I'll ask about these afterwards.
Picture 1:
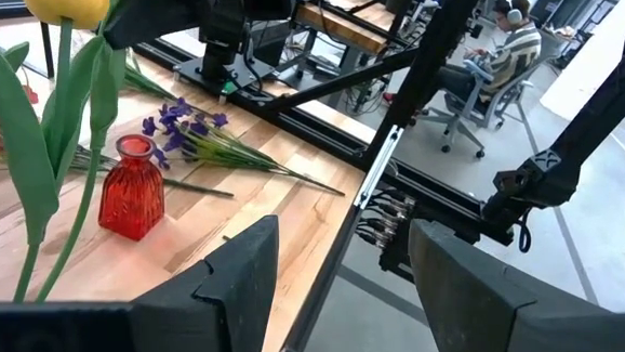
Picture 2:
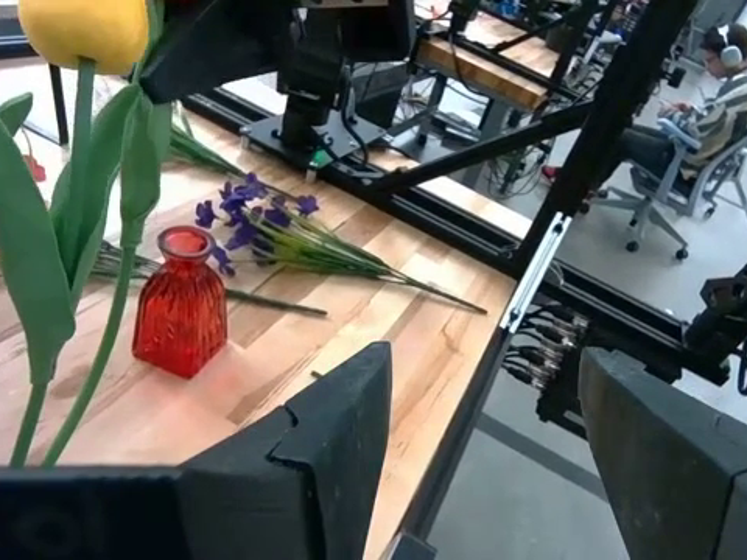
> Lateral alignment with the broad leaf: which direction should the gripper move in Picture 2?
Left.
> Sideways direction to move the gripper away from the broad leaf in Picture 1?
Right.
